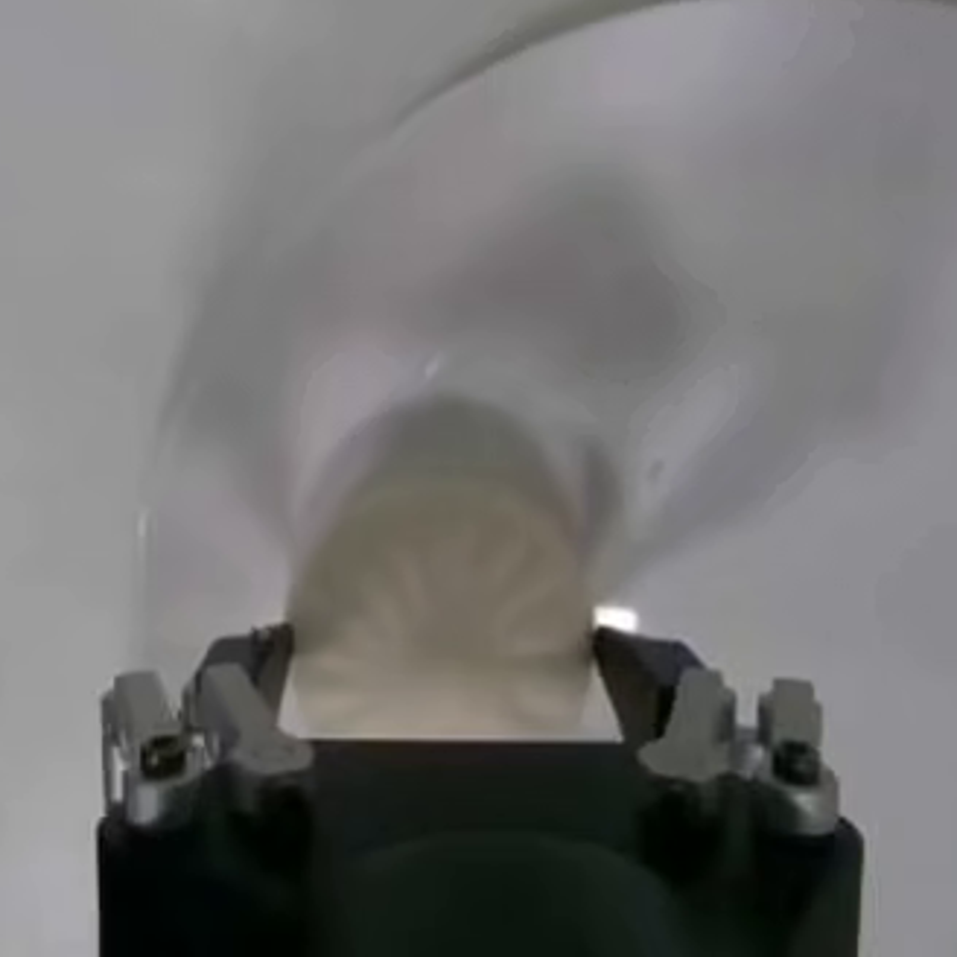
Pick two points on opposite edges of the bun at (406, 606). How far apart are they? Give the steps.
Physical size ≈ 7.4 cm
Endpoints: (290, 606), (590, 606)
Size in pixels = 590 − 290 = 300 px
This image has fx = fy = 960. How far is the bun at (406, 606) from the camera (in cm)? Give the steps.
Distance from the camera = focal length × physical size / size in pixels = 960 × 7.4 / 300 = 23.7 cm
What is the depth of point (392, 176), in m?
0.23
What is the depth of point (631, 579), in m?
0.25
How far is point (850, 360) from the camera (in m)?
0.24
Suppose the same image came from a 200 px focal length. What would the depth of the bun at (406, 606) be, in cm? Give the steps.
Distance from the camera = focal length × physical size / size in pixels = 200 × 7.4 / 300 = 4.9 cm
